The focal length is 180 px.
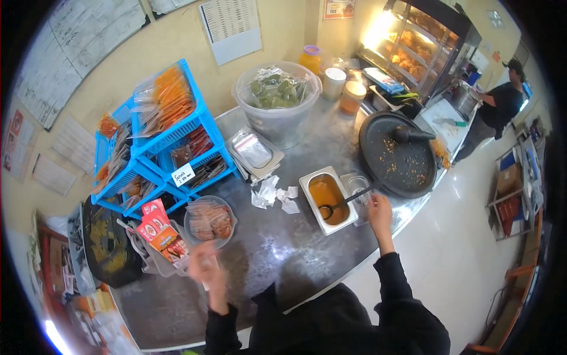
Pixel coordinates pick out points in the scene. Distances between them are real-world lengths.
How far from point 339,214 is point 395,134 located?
0.42m

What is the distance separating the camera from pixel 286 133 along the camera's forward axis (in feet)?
1.87

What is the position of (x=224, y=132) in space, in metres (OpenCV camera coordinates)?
(-0.234, -0.186, 0.733)

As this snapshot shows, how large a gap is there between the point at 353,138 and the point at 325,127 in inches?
4.84

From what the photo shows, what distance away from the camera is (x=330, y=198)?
1.808 ft

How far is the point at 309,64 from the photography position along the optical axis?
0.62 m

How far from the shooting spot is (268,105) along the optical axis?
0.49 metres

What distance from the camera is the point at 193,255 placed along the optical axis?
29.7cm

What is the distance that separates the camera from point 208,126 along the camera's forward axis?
0.37 meters

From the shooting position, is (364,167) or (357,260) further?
(364,167)

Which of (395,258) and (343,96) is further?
(343,96)

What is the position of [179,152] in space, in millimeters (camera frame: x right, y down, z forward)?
(-285, -67, 461)

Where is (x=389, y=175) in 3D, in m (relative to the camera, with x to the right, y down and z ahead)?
(0.388, -0.002, 0.559)

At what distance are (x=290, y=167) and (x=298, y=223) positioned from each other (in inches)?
8.13

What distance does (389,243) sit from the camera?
40.9 cm

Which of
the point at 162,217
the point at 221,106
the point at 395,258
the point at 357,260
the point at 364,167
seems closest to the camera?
the point at 395,258

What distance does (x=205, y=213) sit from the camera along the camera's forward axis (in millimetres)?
515

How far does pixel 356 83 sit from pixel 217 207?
69.0 cm

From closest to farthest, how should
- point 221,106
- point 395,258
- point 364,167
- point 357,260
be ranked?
point 395,258, point 357,260, point 364,167, point 221,106

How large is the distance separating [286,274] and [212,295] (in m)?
0.27

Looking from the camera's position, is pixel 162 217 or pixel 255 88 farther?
pixel 255 88

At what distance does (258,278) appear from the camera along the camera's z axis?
1.655ft

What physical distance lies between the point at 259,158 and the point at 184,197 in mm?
282
